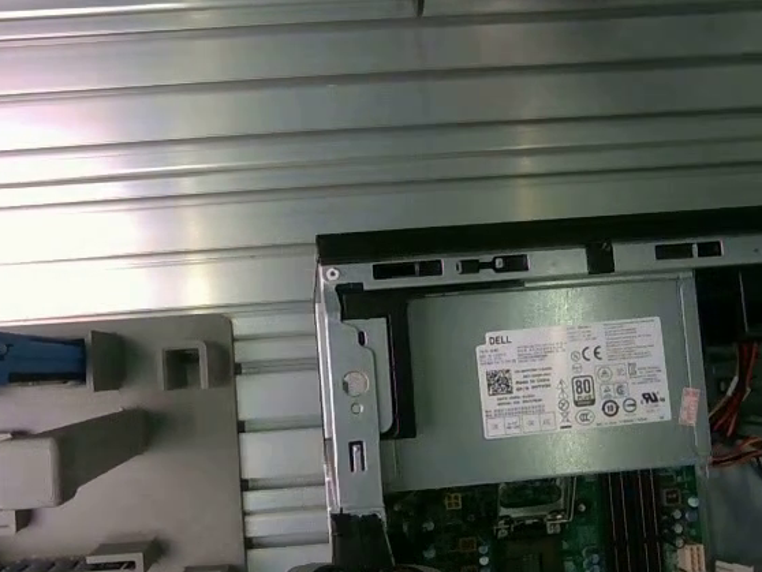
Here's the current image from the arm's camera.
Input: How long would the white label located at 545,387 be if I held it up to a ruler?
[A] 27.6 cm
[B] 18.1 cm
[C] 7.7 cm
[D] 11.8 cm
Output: [C]
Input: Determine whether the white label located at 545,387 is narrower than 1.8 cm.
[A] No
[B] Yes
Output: [A]
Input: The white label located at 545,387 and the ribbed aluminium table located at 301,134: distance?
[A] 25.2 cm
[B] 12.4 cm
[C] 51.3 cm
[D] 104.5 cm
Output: [A]
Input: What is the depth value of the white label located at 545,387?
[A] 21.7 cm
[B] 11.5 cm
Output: [A]
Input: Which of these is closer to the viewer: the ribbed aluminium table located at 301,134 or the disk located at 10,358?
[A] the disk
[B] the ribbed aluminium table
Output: [A]
